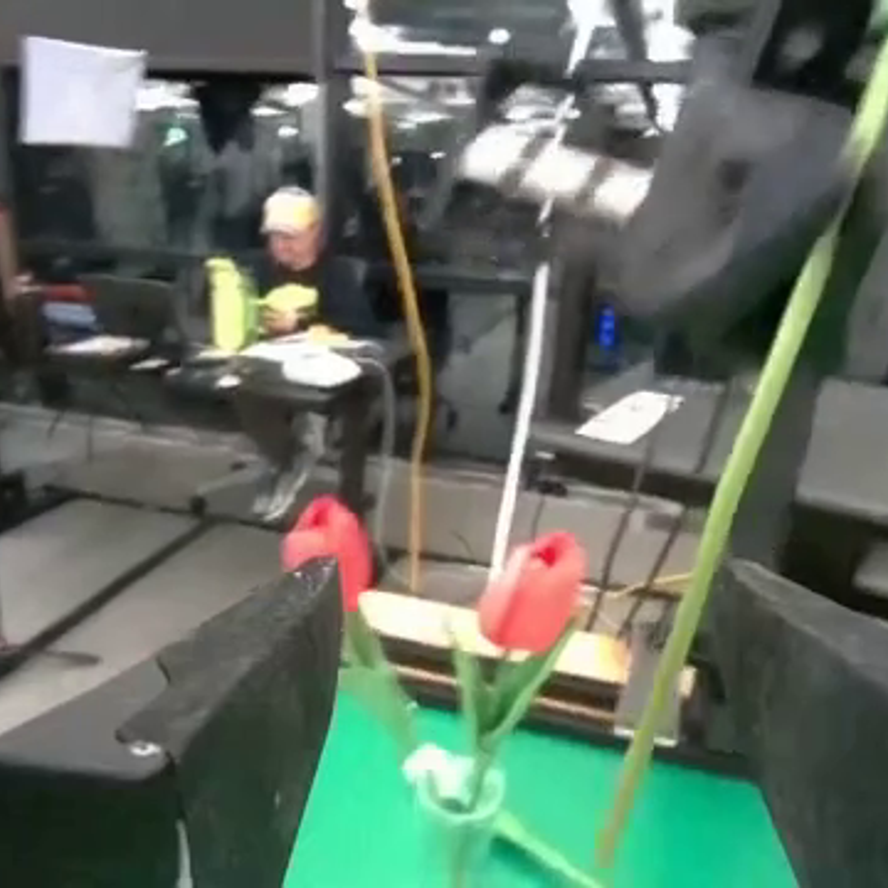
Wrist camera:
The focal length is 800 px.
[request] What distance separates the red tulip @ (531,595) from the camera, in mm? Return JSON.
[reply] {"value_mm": 275}
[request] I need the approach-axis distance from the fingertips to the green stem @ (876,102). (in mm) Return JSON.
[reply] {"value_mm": 138}
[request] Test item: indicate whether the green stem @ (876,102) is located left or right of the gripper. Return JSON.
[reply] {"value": "right"}
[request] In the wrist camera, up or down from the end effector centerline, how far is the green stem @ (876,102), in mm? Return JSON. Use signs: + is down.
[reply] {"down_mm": -71}
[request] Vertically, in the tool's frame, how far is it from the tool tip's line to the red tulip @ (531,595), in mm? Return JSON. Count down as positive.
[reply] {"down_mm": 85}
